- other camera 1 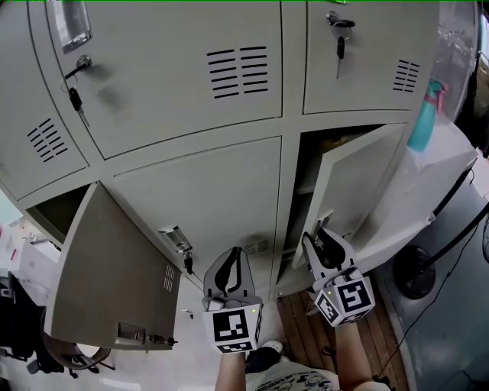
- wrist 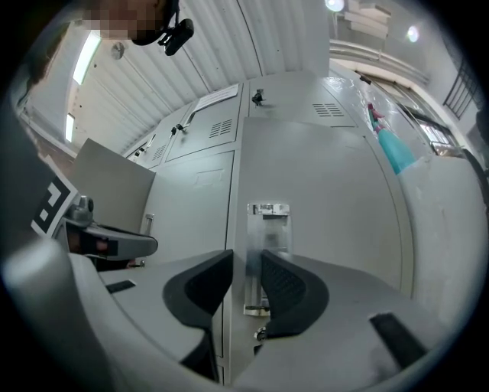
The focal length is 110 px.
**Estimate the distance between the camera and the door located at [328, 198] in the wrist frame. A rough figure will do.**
15 cm

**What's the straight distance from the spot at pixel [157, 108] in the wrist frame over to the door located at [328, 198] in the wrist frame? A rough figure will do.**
227 cm

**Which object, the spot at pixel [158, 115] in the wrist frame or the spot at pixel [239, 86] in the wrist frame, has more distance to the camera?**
the spot at pixel [158, 115] in the wrist frame

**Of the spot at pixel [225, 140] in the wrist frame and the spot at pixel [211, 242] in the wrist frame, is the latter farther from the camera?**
no

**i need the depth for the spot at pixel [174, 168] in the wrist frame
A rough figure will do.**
30 cm

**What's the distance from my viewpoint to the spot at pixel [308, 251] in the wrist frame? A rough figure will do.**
13 cm

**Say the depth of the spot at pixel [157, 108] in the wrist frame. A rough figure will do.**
127 cm

